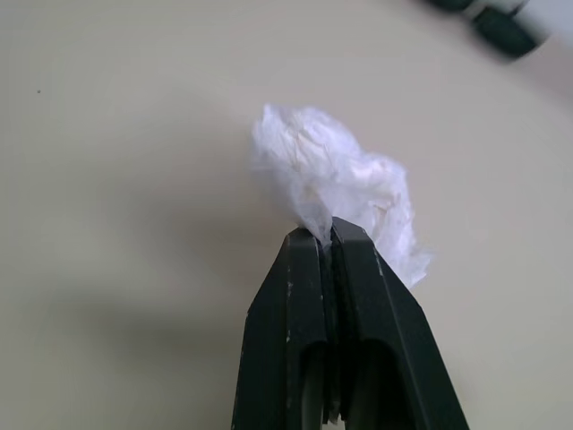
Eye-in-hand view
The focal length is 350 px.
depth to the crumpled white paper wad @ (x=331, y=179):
99 mm.
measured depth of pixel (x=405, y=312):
62 mm.
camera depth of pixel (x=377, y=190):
111 mm.
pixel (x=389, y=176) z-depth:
117 mm.
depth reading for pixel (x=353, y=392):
61 mm.
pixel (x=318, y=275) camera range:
67 mm.
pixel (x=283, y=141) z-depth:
100 mm.
